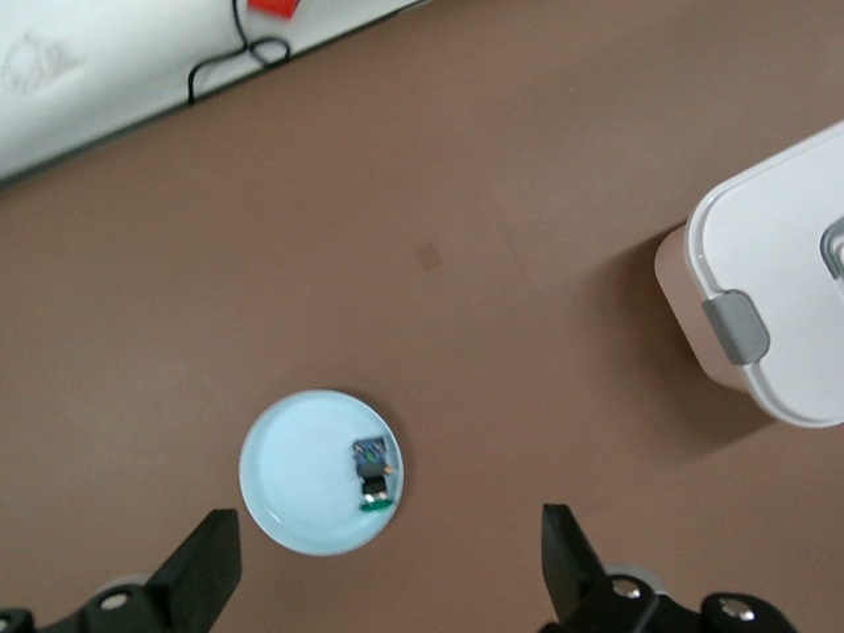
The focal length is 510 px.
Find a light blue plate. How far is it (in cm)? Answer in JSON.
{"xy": [300, 484], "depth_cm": 59.2}
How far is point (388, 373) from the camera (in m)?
0.597
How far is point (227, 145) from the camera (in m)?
0.606
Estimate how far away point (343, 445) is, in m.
0.593
